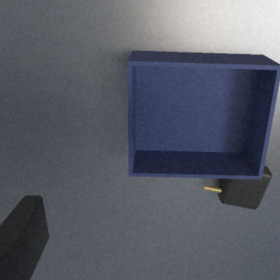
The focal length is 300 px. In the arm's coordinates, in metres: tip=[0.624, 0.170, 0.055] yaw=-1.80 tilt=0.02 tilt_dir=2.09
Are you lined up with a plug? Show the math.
Plug: at (242, 191)
Going straight down, the gripper lands at: (170, 97)
Error right in the picture: about 0.058 m
Error up in the picture: about -0.076 m
Picture right, in the arm's axes = (cos(yaw), sin(yaw)) = (cos(-1.80), sin(-1.80)) = (-0.227, -0.974)
Picture up, in the arm's axes = (-sin(yaw), cos(yaw)) = (0.974, -0.227)
Move = error right * picture right + error up * picture up = 0.058 * (-0.227, -0.974) + (-0.076) * (0.974, -0.227) = (-0.087, -0.039) m
Target = tip + move = (0.624, 0.170) + (-0.087, -0.039) = (0.537, 0.131) m
Distance to move = sqrt((-0.087)^2 + (-0.039)^2) = 0.095 m
Lined up (within 0.02 m)? 0.095 >= 0.02, so no
